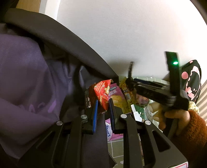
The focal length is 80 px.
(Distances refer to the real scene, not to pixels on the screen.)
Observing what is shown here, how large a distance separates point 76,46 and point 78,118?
11.7 cm

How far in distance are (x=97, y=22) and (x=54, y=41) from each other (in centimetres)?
11.9

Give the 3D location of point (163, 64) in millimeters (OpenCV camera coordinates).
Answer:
(259, -76, 257)

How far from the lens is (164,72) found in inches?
11.44

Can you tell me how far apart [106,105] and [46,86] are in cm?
9.2

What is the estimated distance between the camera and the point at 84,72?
0.178m

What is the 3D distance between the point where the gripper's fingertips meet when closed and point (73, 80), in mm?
96

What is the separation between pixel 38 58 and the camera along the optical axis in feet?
0.288

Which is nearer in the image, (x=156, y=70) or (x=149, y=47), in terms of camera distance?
(x=149, y=47)

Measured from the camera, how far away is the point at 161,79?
1.024 feet

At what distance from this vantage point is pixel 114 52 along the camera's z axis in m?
0.220

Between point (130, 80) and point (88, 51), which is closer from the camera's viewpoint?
point (88, 51)

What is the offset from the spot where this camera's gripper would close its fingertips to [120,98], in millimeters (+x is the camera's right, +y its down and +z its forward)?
(51, 10, 85)

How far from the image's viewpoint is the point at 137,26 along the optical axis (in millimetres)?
154

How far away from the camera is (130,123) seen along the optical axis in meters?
0.065

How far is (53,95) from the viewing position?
0.102 meters

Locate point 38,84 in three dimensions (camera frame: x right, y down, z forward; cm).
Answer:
(-8.6, 0.2, 8.1)

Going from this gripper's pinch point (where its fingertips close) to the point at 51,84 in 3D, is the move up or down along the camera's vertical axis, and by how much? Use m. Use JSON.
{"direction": "up", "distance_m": 0.032}

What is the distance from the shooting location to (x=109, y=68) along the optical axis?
0.222 meters

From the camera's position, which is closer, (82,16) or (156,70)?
(82,16)

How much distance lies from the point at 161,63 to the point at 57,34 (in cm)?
34.9

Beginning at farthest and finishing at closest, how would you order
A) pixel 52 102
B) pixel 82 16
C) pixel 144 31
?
pixel 144 31 → pixel 82 16 → pixel 52 102

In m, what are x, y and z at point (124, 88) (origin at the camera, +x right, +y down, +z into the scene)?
(0.066, 0.018, 0.234)

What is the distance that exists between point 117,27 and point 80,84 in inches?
6.58

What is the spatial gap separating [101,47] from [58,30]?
0.133 metres

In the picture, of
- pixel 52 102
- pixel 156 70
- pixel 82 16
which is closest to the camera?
pixel 52 102

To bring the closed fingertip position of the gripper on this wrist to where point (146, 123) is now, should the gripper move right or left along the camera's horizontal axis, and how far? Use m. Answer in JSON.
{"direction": "right", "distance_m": 0.044}
